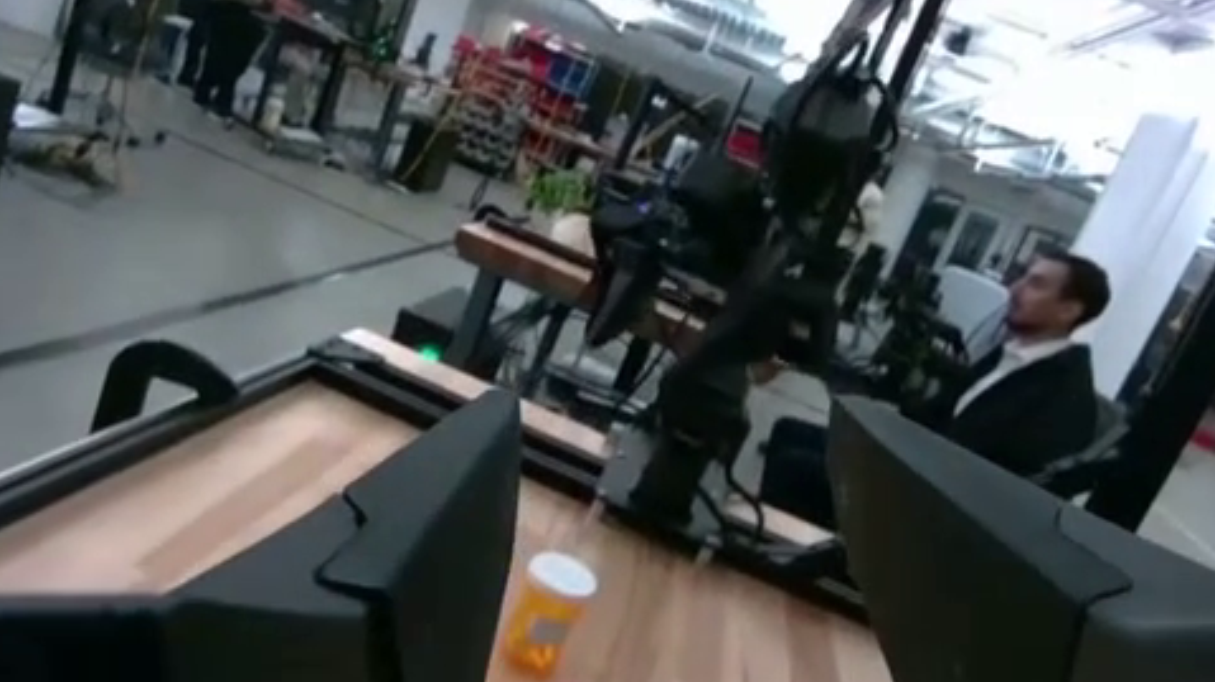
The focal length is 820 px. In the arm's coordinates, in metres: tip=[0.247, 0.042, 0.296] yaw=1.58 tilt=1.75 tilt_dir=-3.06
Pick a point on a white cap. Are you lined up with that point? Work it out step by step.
White cap: at (559, 571)
Spot straight below the gripper: below the image
Offset right in the image ≈ 0.037 m
Offset up in the image ≈ 0.388 m
Image right, in the arm's axes = (cos(yaw), sin(yaw)) = (cos(1.58), sin(1.58)) = (-0.009, 1.000)
Image up, in the arm's axes = (-sin(yaw), cos(yaw)) = (-1.000, -0.009)
Move = offset right * image right + offset up * image up = 0.037 * (-0.009, 1.000) + 0.388 * (-1.000, -0.009) = (-0.388, 0.034) m
Goal = tip + move = (0.247, 0.042) + (-0.388, 0.034) = (-0.141, 0.076) m
Length of the move = sqrt((-0.388)^2 + 0.034^2) = 0.389 m
Lined up (within 0.02 m)? 0.389 >= 0.02, so no
